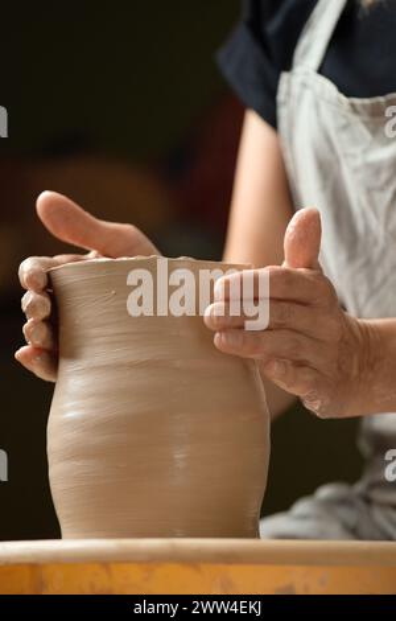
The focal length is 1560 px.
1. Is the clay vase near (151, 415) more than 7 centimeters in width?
yes
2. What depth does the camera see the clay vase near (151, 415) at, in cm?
The clay vase near (151, 415) sits 95.0 centimeters from the camera.
